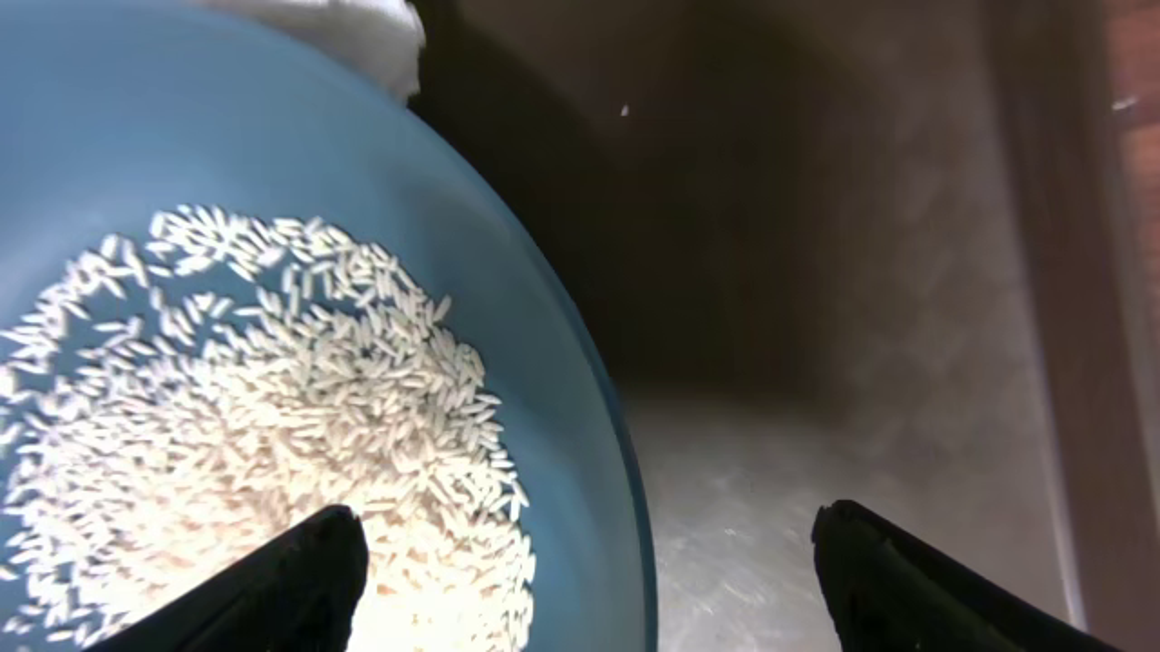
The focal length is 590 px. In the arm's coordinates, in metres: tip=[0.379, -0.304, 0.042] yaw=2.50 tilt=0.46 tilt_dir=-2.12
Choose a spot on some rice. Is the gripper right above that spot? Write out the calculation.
Rice: pixel (191, 442)
Spot straight below the gripper: (585, 484)
Offset right in the image ≈ -0.096 m
Offset up in the image ≈ 0.005 m
Image right, in the arm's axes = (cos(yaw), sin(yaw)) = (cos(2.50), sin(2.50)) = (-0.801, 0.598)
Image up, in the arm's axes = (-sin(yaw), cos(yaw)) = (-0.598, -0.801)
Move = offset right * image right + offset up * image up = -0.096 * (-0.801, 0.598) + 0.005 * (-0.598, -0.801) = (0.074, -0.061) m
New position = tip + move = (0.379, -0.304) + (0.074, -0.061) = (0.453, -0.365) m
Distance to move = sqrt(0.074^2 + (-0.061)^2) = 0.096 m
Lined up (within 0.02 m)? 0.096 >= 0.02, so no
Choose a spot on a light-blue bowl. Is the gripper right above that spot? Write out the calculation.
Light-blue bowl: pixel (171, 107)
Spot straight below the gripper: (585, 484)
Offset right in the image ≈ -0.089 m
Offset up in the image ≈ 0.079 m
Image right, in the arm's axes = (cos(yaw), sin(yaw)) = (cos(2.50), sin(2.50)) = (-0.801, 0.598)
Image up, in the arm's axes = (-sin(yaw), cos(yaw)) = (-0.598, -0.801)
Move = offset right * image right + offset up * image up = -0.089 * (-0.801, 0.598) + 0.079 * (-0.598, -0.801) = (0.024, -0.117) m
New position = tip + move = (0.379, -0.304) + (0.024, -0.117) = (0.403, -0.421) m
Distance to move = sqrt(0.024^2 + (-0.117)^2) = 0.119 m
Lined up (within 0.02 m)? 0.119 >= 0.02, so no
